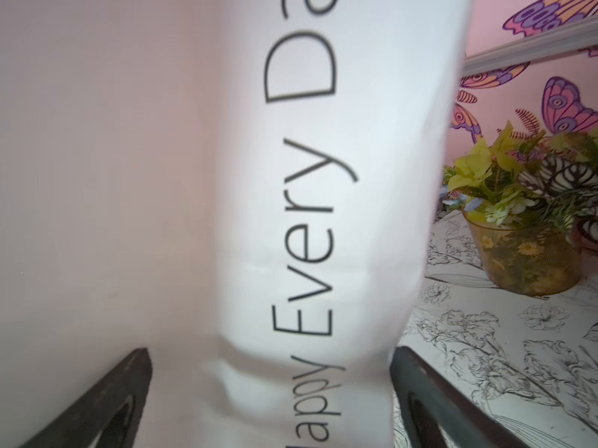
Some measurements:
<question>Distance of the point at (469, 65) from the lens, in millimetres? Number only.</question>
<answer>553</answer>
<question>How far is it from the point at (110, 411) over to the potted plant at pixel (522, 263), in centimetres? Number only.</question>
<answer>65.6</answer>
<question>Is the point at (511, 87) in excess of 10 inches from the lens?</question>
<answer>Yes</answer>
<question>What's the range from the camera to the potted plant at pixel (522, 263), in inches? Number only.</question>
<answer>20.8</answer>
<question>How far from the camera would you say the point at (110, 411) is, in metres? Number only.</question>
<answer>0.068</answer>
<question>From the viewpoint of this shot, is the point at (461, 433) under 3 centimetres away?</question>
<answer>No</answer>
